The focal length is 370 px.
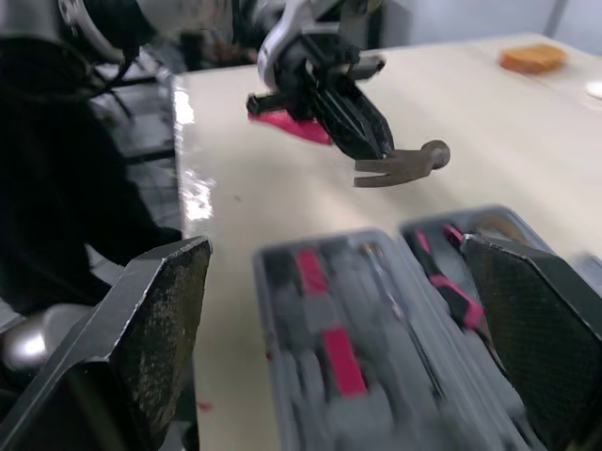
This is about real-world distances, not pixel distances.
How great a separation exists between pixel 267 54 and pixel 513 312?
0.759 feet

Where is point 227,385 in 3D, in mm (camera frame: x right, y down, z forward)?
(-50, 108, 247)

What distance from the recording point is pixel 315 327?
0.26 metres

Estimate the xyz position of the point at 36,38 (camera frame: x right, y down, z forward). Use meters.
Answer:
(-0.197, -0.140, 0.271)

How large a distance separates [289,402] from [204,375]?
0.220ft

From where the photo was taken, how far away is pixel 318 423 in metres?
0.22

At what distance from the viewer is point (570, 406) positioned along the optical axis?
6.2cm

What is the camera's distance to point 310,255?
0.31 meters

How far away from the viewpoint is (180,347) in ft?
0.25

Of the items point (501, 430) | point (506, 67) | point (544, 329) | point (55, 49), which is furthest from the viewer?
point (506, 67)

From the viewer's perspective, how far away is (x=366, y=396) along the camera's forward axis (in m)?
0.23

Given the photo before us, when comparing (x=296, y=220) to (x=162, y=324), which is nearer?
(x=162, y=324)

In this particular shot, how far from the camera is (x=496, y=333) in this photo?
8.5 centimetres

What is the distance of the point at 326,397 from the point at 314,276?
94mm

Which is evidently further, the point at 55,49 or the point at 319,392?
the point at 55,49

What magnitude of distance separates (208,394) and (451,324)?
17.3cm

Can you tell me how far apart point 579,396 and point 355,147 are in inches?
7.79

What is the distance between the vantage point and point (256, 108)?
0.863 feet

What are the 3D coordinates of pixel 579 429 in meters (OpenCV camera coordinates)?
(0.046, 0.034, 0.060)

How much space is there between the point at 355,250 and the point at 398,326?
3.12 inches

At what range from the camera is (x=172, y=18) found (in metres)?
0.28

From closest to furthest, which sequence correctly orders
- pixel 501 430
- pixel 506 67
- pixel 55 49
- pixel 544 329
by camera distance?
pixel 544 329 → pixel 501 430 → pixel 55 49 → pixel 506 67

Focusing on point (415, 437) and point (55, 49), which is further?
point (55, 49)
